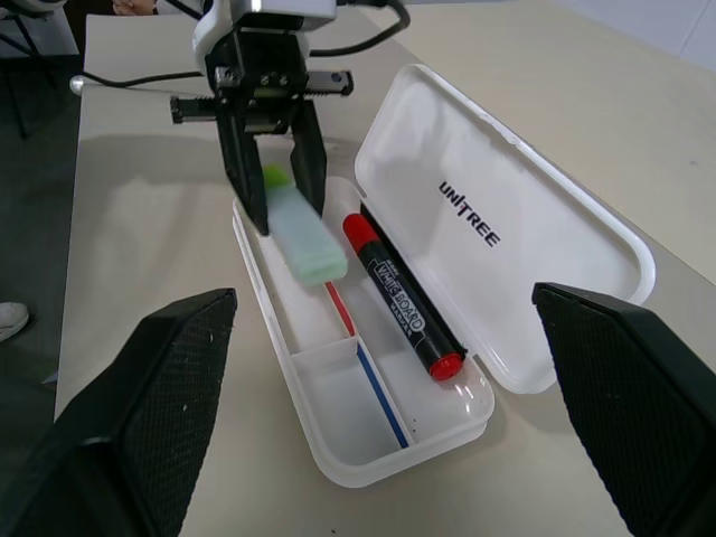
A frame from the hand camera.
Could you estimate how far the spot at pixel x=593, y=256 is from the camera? About 17.3 centimeters.
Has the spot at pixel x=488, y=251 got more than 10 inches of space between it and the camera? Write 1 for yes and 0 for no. 0
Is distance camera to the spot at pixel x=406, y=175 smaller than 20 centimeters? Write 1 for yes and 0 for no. 0
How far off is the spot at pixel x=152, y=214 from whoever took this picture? About 30.6 centimeters.
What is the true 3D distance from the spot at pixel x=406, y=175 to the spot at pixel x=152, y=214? About 17.7 centimeters.
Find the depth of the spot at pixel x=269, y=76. About 20.9 centimeters.
